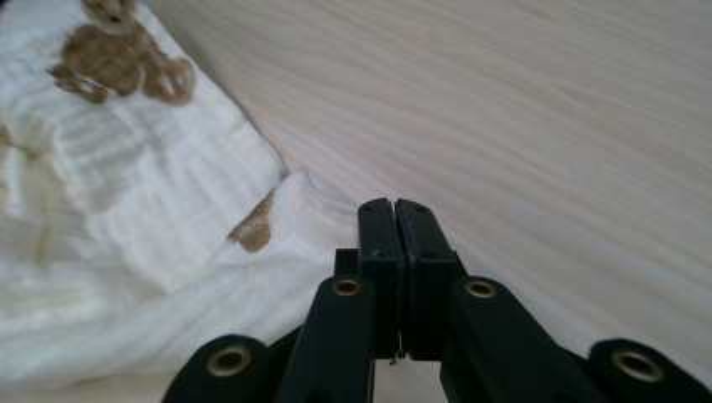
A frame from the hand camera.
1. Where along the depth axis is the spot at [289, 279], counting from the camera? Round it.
0.12 m
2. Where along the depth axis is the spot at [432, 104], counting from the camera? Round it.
0.19 m
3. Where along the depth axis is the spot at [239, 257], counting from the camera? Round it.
0.14 m
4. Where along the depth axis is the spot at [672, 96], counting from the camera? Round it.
0.18 m
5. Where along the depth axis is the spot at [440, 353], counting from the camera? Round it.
0.07 m
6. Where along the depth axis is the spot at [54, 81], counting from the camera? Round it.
0.18 m
